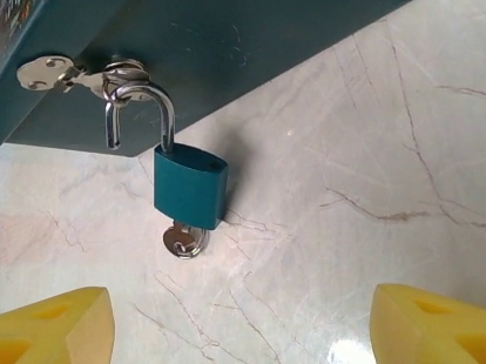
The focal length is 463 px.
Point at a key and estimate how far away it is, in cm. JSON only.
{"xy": [182, 241], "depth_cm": 16.5}
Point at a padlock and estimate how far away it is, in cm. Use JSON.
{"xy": [191, 187], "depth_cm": 14.5}
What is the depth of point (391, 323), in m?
0.082
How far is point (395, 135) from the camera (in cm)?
11.1
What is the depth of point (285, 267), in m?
0.133
